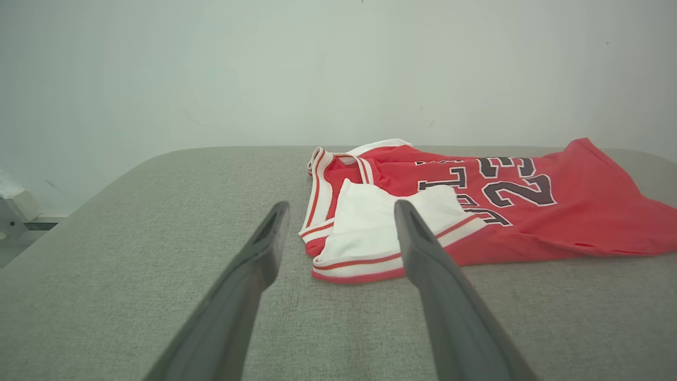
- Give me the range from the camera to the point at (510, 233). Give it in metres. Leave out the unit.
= 0.226
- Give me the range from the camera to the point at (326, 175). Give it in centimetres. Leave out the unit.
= 31.1
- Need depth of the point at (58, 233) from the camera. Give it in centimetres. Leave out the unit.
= 27.6
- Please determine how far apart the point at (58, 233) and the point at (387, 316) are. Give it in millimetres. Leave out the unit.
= 372
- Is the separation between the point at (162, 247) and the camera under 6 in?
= No
